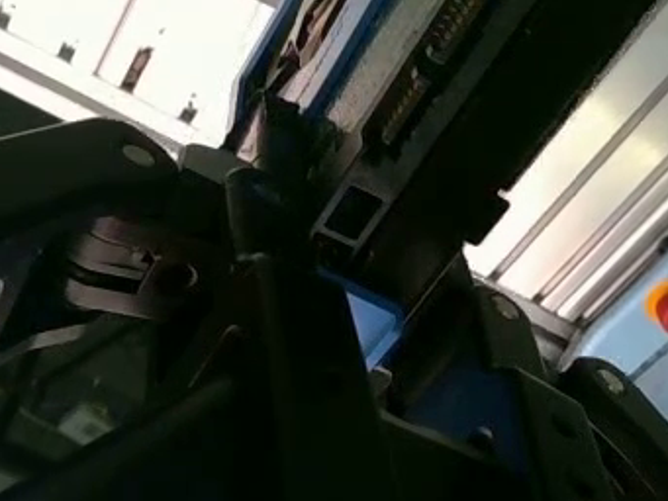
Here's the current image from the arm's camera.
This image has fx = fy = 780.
Operator: the depth at pixel (655, 290)?
Robot: 523 millimetres
Operator: What distance is pixel (30, 231) from the camera at?
Robot: 88 millimetres
Operator: Could you tell me how far apart pixel (655, 290) and pixel (308, 392) really are?
Robot: 491 millimetres
Operator: Compute the norm of the vector from pixel (16, 173) to pixel (30, 231).
Robot: 9 millimetres
Operator: How much is the distance from pixel (202, 480) to pixel (347, 468)?
Robot: 14 millimetres
Operator: Checking: how far is pixel (347, 468) from my camera right now?
Robot: 74 millimetres
Operator: Can you tell how far pixel (202, 480) is from the camera?
Robot: 72 millimetres
Operator: Give the depth of pixel (16, 173) relative to the camera.
Robot: 92 millimetres
